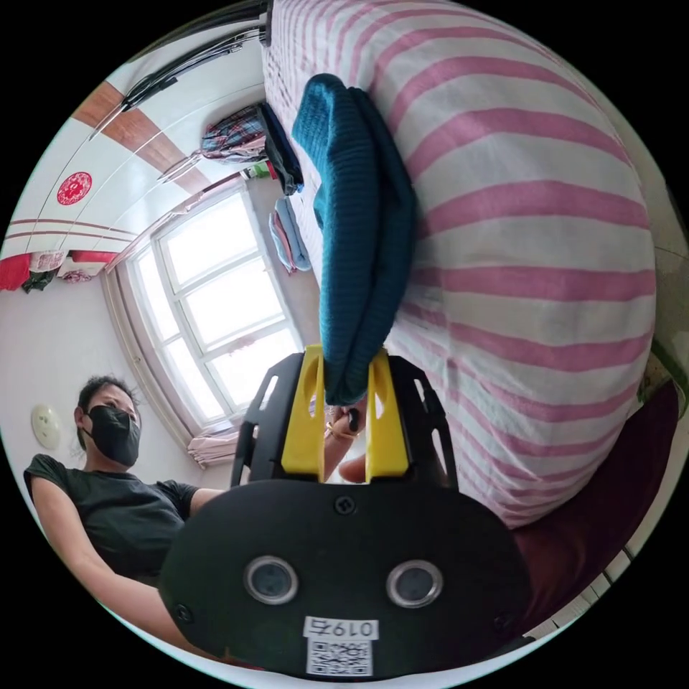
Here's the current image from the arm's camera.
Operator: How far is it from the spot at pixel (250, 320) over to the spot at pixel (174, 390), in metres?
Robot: I'd say 1.509 m.
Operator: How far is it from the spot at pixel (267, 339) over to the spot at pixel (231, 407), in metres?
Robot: I'd say 1.148 m.
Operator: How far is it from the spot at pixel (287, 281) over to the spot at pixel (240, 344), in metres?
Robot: I'd say 0.928 m.
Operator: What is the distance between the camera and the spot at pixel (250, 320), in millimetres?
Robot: Approximately 2091 mm.
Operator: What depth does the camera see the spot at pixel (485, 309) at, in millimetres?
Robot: Approximately 59 mm.
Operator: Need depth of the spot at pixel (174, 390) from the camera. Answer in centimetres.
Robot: Roughly 206.0 cm from the viewpoint.
